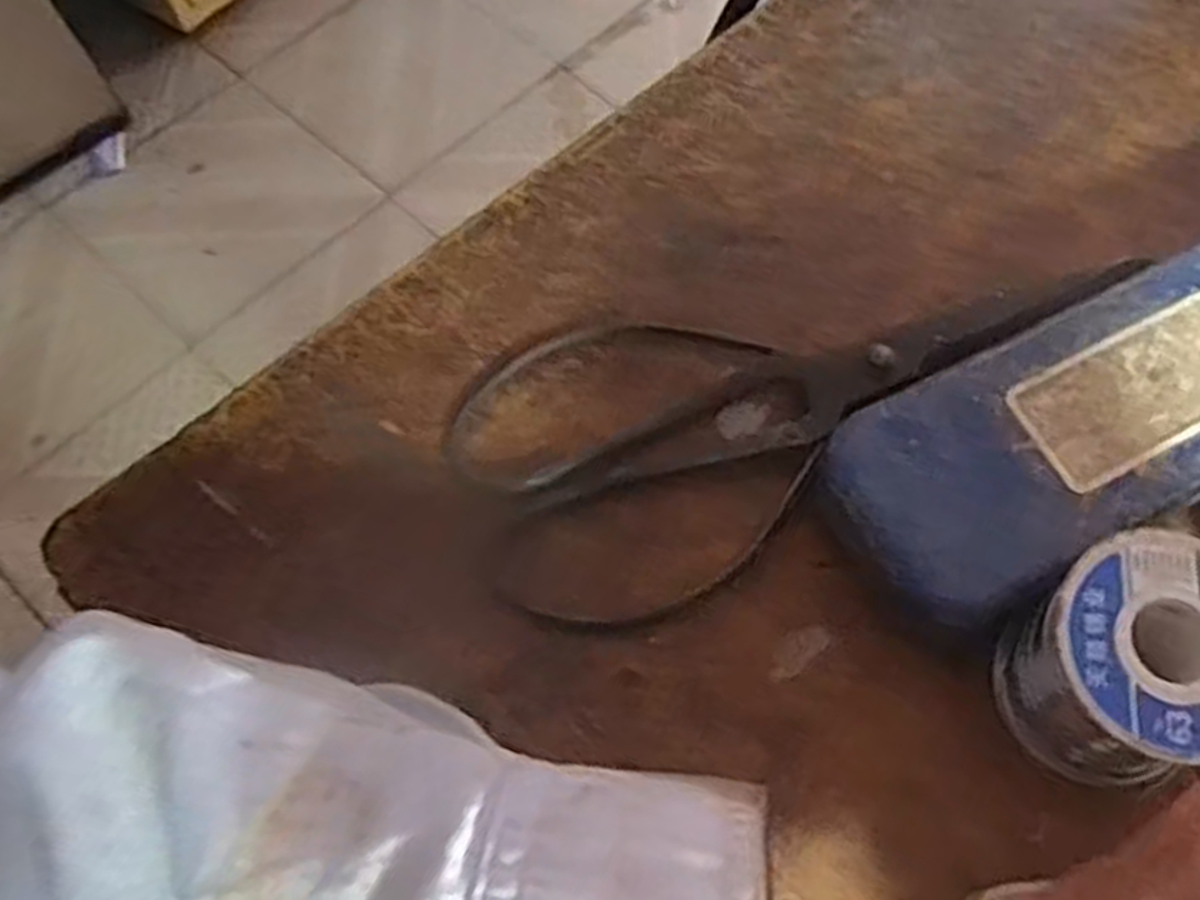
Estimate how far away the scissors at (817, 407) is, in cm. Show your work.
Edges: (500, 360), (1113, 286)
True span across the line of sight ≈ 17.6 cm
Span in pixels = √((1113 − 500)² + (360 − 286)²) = 617 px
Focal length ≈ 1060 px
Distance from the camera = focal length × true span ÷ span in pixels = 1060 × 17.6 ÷ 617 = 30.2 cm
